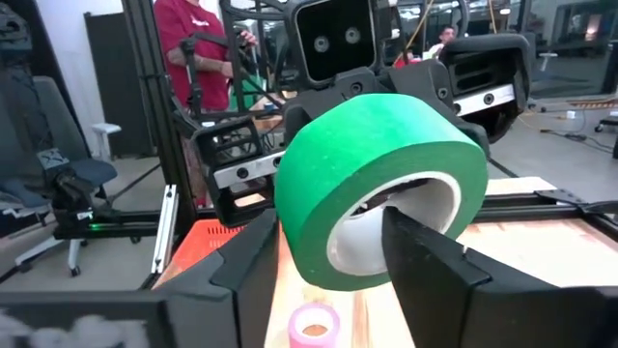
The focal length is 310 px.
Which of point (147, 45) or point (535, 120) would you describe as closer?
point (147, 45)

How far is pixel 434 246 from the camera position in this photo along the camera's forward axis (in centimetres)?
7.6

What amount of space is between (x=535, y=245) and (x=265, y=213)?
55.9 centimetres

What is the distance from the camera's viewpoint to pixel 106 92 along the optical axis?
11.466 feet

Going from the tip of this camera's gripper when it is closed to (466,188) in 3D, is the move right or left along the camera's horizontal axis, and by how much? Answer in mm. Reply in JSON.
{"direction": "right", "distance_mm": 40}

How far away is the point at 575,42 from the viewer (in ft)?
13.496

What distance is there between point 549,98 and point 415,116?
18.133 feet

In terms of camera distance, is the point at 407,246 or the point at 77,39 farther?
the point at 77,39

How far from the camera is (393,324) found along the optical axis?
1.252 ft

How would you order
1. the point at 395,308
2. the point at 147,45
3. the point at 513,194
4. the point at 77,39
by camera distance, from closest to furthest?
the point at 395,308, the point at 147,45, the point at 513,194, the point at 77,39

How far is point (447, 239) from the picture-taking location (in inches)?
3.15

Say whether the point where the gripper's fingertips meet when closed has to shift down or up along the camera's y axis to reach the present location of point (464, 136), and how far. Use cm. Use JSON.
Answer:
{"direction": "up", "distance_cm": 2.9}

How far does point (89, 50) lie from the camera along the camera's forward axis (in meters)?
3.442

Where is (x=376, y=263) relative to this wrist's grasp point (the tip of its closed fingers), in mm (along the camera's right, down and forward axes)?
(15, 15, 7)

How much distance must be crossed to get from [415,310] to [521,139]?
14.150ft

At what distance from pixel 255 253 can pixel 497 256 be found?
20.61 inches

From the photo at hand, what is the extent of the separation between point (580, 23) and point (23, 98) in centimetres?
563.8

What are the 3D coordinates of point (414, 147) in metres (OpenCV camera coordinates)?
(0.028, -0.007, 0.081)

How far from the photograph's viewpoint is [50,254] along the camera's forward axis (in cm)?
226.3

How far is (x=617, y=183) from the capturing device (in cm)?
247.0

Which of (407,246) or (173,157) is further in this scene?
(173,157)

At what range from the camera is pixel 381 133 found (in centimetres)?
8.4

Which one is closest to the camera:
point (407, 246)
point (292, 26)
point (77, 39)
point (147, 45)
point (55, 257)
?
point (407, 246)

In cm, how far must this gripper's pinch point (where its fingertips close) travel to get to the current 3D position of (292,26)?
11.5

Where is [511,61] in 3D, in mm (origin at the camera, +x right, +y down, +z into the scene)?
(118, -65, 180)

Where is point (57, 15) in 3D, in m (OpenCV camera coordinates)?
(-2.540, -1.600, 3.174)

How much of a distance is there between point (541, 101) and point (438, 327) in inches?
217.77
